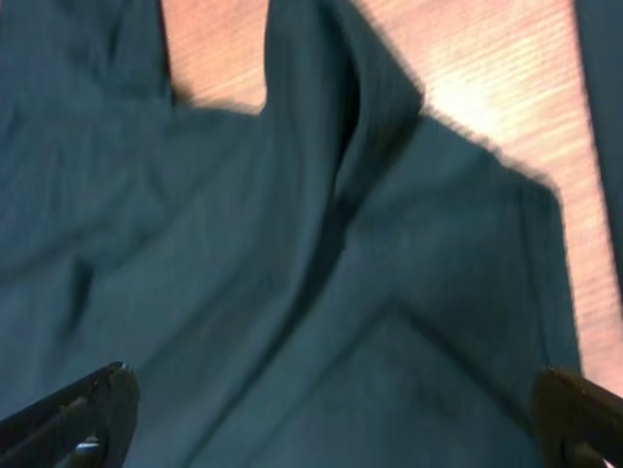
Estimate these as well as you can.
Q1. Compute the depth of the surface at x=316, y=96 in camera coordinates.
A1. 25.1 centimetres

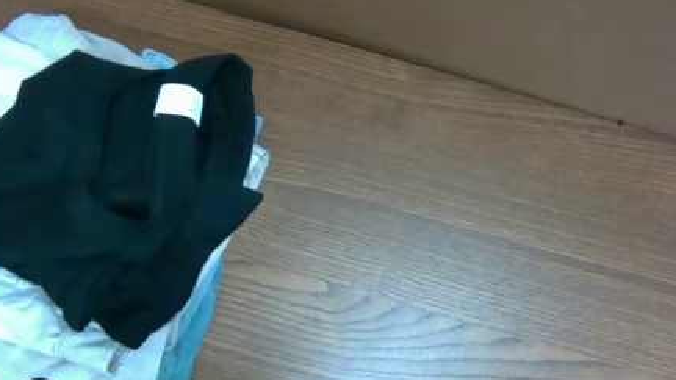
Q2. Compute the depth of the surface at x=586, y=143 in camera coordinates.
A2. 55.7 centimetres

